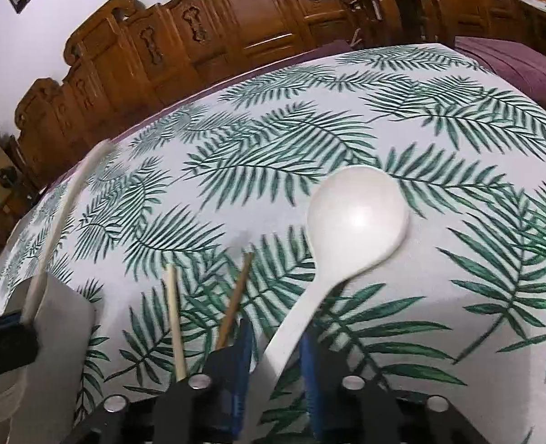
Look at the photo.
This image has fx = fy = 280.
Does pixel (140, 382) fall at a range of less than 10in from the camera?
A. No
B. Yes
B
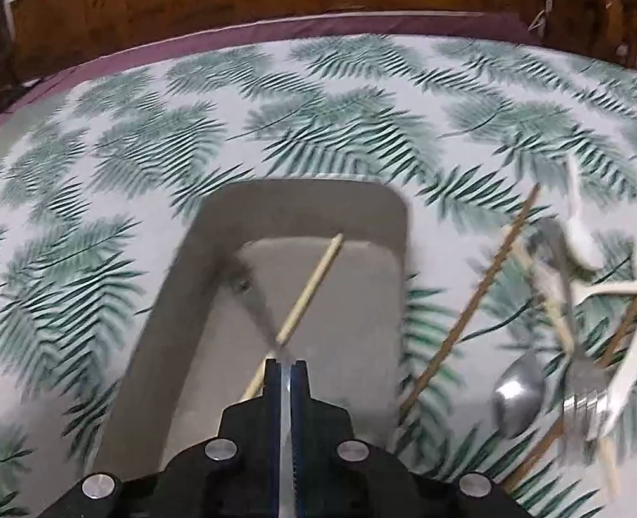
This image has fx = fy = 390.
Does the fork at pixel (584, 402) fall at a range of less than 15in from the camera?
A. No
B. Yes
B
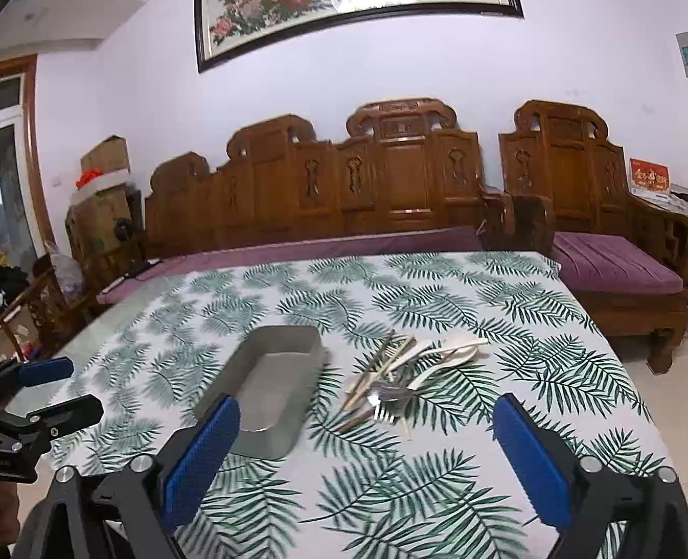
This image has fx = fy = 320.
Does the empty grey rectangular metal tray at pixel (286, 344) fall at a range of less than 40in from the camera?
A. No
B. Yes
B
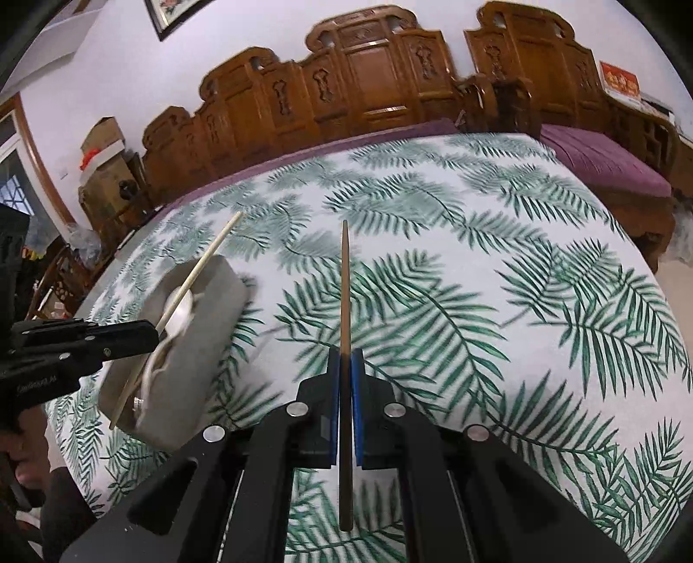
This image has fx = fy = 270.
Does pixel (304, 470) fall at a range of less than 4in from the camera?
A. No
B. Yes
A
